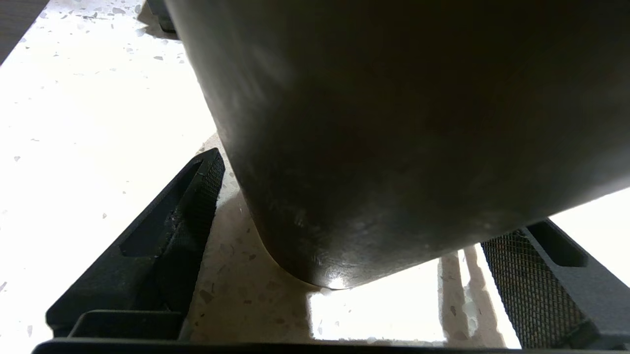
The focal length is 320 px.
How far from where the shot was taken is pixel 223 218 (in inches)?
4.67

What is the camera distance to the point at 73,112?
132mm

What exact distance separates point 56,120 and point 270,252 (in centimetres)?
10.6

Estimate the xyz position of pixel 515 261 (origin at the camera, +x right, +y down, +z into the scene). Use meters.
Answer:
(0.061, 0.024, 0.097)

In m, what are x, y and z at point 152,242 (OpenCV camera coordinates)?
(-0.045, 0.016, 0.087)

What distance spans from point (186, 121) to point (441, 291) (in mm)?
123

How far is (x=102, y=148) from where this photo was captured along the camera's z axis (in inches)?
4.96

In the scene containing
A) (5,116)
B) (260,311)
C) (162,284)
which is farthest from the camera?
(5,116)

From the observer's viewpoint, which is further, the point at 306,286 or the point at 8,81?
the point at 8,81

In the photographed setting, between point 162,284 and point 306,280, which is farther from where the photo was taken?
point 306,280

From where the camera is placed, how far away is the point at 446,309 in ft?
0.371

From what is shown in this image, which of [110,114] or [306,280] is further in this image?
[110,114]

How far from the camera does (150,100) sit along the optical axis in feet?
0.457

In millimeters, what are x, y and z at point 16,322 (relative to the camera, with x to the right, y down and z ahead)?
(-91, 43, 97)

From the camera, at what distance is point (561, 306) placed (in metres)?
0.077

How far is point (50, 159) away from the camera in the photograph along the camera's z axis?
12.1 centimetres

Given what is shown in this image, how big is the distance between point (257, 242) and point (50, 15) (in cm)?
15.6

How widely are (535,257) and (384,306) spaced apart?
0.162 feet

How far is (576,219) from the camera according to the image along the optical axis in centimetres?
13.8

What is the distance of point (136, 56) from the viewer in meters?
0.150

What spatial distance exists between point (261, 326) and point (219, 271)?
0.91 inches

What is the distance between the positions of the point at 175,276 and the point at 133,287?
0.70 inches

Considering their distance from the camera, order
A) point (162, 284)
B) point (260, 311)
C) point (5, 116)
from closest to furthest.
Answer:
1. point (162, 284)
2. point (260, 311)
3. point (5, 116)
